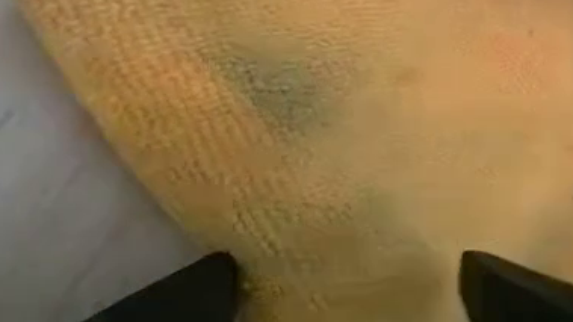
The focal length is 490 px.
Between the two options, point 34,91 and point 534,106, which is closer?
point 34,91

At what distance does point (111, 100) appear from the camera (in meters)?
0.10

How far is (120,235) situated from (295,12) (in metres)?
0.07

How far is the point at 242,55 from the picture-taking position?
0.11 metres

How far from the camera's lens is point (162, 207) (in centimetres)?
10.5

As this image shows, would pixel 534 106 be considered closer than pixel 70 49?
No

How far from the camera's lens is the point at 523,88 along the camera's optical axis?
0.14 meters

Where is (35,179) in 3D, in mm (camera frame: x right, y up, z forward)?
(-50, -4, 96)

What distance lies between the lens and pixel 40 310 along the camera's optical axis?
0.300 feet

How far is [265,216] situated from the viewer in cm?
10.4

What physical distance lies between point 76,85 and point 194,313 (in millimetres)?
55

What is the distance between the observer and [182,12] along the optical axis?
111 mm

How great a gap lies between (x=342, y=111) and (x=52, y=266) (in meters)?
0.07

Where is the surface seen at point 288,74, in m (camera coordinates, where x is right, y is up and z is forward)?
(0.000, 0.020, 0.116)

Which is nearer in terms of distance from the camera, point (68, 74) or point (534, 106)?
point (68, 74)

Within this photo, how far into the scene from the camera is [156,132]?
0.10m

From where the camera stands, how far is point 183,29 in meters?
0.11

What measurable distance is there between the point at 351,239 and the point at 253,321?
2.8cm

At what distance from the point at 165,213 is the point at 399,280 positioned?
54 millimetres

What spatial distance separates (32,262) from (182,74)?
0.159 ft

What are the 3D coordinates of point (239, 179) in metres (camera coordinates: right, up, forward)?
(-0.010, -0.004, 0.104)
